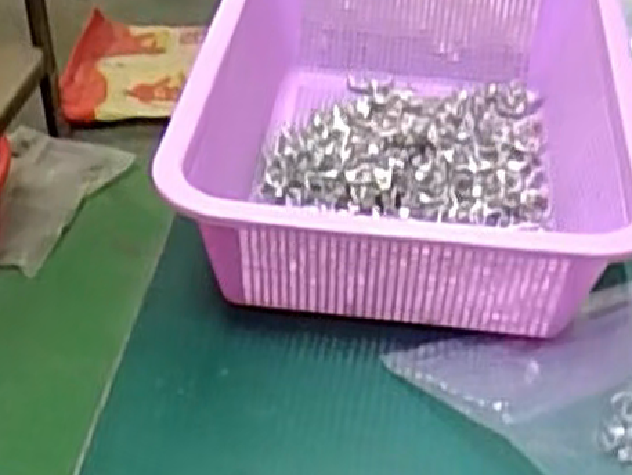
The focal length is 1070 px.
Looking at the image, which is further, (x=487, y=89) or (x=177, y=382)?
(x=487, y=89)

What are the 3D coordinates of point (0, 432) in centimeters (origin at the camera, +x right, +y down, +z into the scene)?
(-42.9, 26.5, 141.7)

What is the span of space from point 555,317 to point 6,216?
1371 mm

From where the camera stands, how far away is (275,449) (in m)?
0.453

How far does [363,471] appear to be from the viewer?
1.450 feet

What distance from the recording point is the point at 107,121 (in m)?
1.990

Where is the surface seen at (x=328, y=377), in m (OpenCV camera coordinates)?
(0.006, 0.064, 0.487)

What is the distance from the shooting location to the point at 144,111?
78.53 inches

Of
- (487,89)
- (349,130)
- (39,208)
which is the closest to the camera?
(349,130)

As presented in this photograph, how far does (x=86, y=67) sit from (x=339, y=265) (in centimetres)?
180.2

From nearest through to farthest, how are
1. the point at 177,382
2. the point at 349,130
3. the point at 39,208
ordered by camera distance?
1. the point at 177,382
2. the point at 349,130
3. the point at 39,208

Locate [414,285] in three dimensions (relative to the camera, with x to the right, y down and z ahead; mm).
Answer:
(47, 24, 517)

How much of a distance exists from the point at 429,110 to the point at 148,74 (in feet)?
5.041

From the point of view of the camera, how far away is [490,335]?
509 mm

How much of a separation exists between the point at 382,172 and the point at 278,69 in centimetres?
16.9

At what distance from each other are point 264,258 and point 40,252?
1218mm

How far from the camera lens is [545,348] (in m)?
0.501

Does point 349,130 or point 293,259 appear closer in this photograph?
point 293,259

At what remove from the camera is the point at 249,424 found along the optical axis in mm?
463

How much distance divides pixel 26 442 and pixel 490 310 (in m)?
1.031

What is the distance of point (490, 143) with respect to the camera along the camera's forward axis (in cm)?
62.3

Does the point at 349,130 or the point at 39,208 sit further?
the point at 39,208

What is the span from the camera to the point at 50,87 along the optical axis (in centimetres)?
191.1
